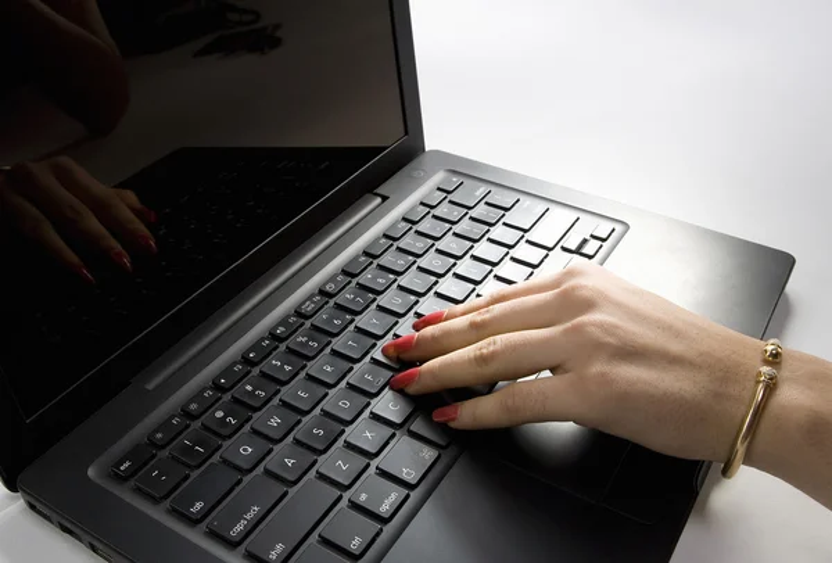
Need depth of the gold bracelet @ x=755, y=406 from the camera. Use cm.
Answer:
approximately 49.7 centimetres
